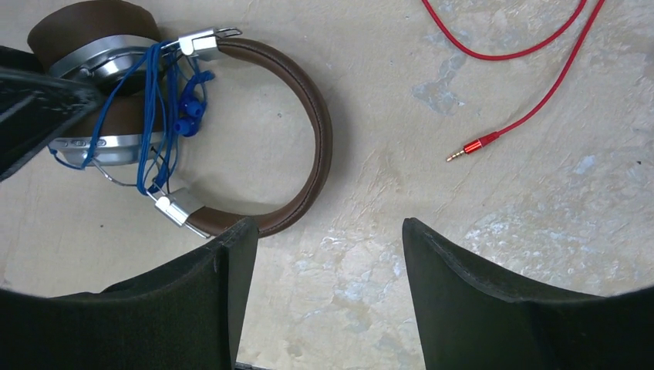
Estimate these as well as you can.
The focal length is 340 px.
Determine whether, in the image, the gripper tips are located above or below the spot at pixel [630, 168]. In the image, the gripper tips are below the spot at pixel [630, 168].
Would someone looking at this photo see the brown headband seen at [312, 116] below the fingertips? No.
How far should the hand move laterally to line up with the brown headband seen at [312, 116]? For the brown headband seen at [312, 116]: 0.012m to the left.
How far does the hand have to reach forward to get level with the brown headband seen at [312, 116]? 0.100m from the fingertips.
